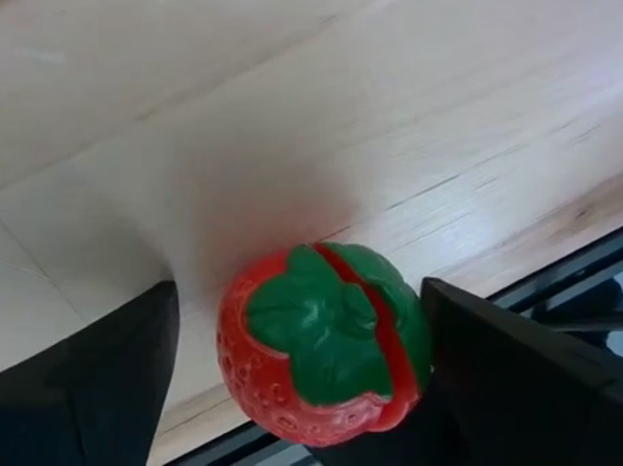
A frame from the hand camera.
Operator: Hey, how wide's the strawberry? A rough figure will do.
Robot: Best guess: 4 cm.
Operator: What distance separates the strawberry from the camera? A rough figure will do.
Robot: Maybe 9 cm.
